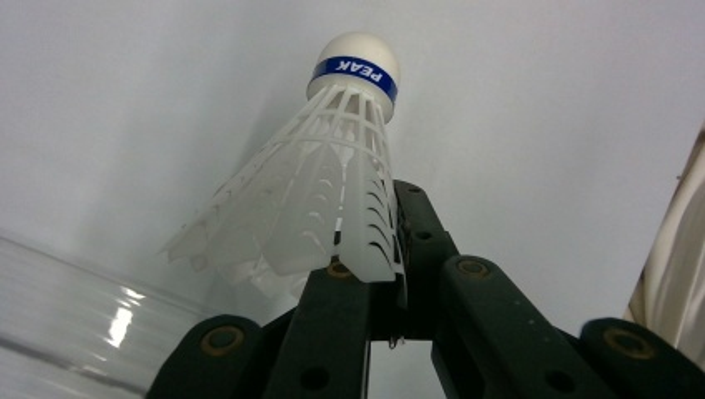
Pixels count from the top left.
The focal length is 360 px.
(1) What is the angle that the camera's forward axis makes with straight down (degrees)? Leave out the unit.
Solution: 4
